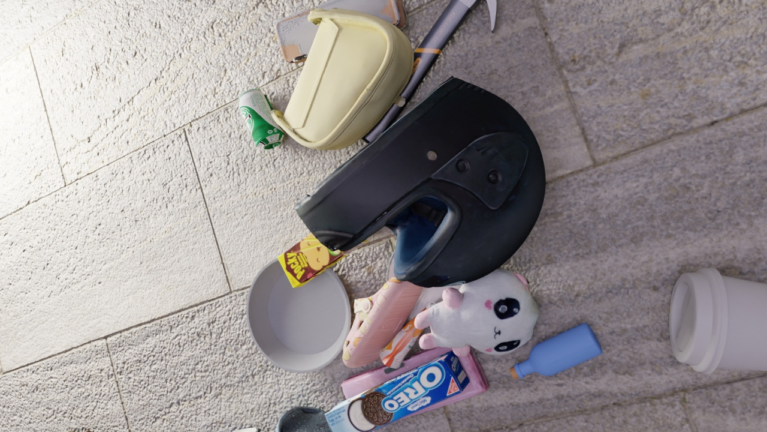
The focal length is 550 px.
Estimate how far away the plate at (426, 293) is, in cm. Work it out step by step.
Opposite edges: (392, 258), (459, 288)
Actual span parallel to the image plane ≈ 11.6 cm
Span in pixels = √((459 - 392)² + (288 - 258)²) = 73 px
Distance = focal length × actual span / span in pixels = 550 × 11.6 / 73 = 87.4 cm
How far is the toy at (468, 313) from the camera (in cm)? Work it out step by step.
Opposite edges: (418, 344), (536, 303)
Actual span parallel to the image plane ≈ 17.8 cm
Span in pixels = √((536 - 418)² + (344 - 303)²) = 125 px
Distance = focal length × actual span / span in pixels = 550 × 17.8 / 125 = 78.3 cm
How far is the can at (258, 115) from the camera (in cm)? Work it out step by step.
Opposite edges: (247, 90), (273, 148)
Actual span parallel to the image plane ≈ 11.1 cm
Span in pixels = √((273 - 247)² + (148 - 90)²) = 64 px
Distance = focal length × actual span / span in pixels = 550 × 11.1 / 64 = 95.4 cm
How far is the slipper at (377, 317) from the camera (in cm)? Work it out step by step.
Opposite edges: (396, 279), (350, 368)
Actual span parallel to the image plane ≈ 15.7 cm
Span in pixels = √((396 - 350)² + (368 - 279)²) = 100 px
Distance = focal length × actual span / span in pixels = 550 × 15.7 / 100 = 86.3 cm
